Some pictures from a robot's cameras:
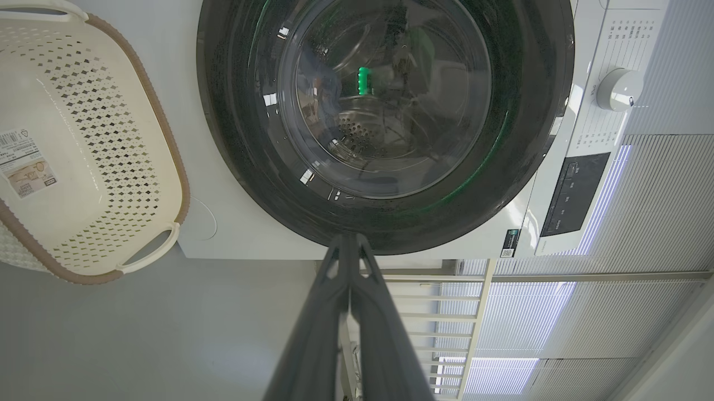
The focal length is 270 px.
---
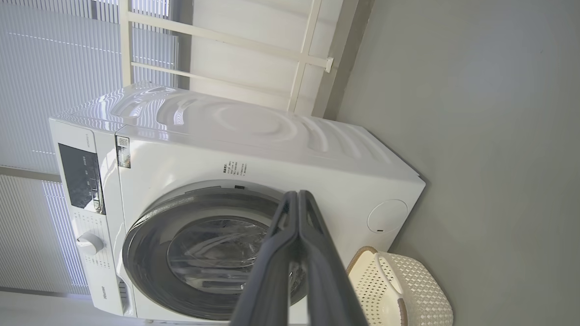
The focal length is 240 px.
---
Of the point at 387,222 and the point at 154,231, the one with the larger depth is the point at 387,222.
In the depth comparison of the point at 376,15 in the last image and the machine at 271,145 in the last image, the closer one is the machine at 271,145 in the last image.
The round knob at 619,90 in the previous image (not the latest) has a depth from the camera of 317 millimetres.
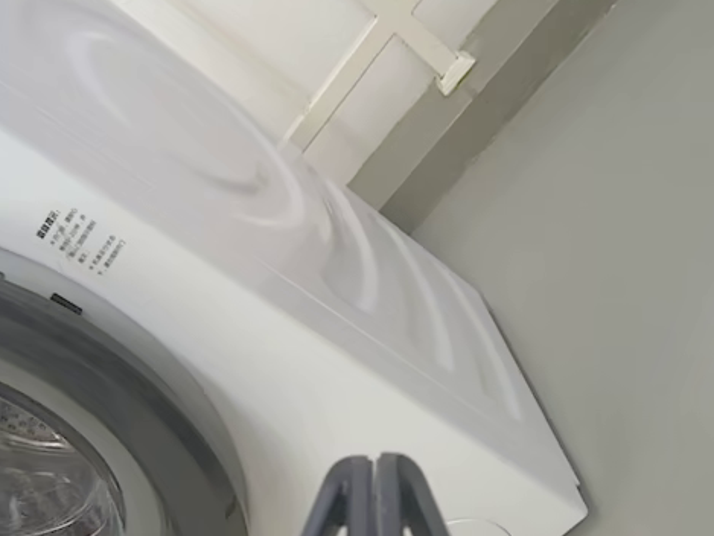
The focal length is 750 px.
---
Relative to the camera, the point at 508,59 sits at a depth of 1212 millimetres.
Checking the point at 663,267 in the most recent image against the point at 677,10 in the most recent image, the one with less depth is the point at 663,267 in the most recent image.
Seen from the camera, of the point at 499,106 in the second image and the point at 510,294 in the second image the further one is the point at 499,106 in the second image.
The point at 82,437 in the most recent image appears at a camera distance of 468 millimetres.
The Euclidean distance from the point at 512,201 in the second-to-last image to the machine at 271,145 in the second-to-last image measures 437 millimetres.
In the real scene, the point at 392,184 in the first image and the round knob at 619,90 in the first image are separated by 307 millimetres, point to point.
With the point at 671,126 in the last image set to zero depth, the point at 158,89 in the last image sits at -272 millimetres.
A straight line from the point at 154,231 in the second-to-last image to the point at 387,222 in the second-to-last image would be 534 millimetres long.
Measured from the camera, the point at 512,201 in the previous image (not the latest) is 395 millimetres away.
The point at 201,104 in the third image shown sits 655 millimetres from the camera.
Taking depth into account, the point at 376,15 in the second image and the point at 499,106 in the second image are 772 millimetres apart.
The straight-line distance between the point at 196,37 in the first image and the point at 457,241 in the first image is 488 millimetres.
